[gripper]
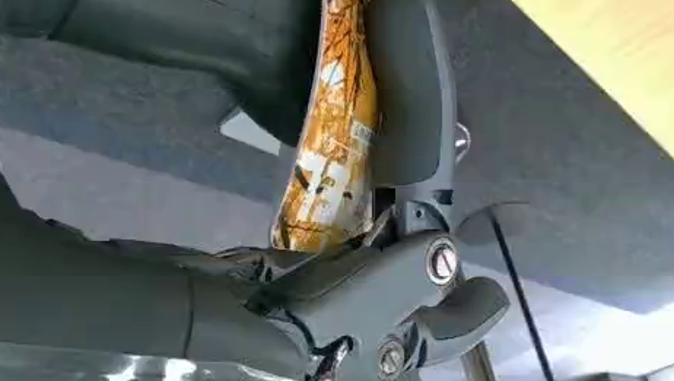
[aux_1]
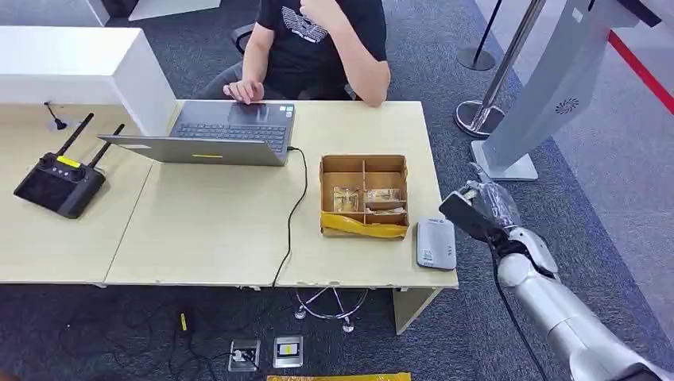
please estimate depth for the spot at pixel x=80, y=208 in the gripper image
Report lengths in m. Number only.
1.71
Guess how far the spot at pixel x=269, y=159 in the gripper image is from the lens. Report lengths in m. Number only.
1.69
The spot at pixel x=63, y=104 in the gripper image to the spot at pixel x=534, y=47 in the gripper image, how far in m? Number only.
1.08
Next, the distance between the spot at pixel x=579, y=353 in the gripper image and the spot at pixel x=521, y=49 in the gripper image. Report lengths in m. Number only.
3.51
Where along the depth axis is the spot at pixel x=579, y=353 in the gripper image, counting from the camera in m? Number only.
4.41
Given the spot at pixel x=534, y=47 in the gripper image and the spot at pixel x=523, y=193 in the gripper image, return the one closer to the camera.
spot at pixel x=534, y=47 in the gripper image
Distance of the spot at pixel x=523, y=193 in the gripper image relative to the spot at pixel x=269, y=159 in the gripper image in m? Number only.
0.94
